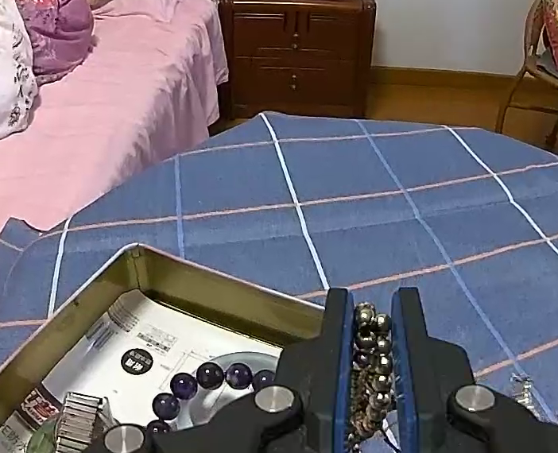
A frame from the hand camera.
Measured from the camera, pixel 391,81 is 206.2 cm away.
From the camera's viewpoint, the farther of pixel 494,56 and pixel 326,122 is pixel 494,56.
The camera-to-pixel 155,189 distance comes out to 39.3 cm.
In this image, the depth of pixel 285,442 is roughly 7.7 cm.
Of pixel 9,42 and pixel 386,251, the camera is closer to pixel 386,251.
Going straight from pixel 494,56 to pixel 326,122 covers 189.0 cm.
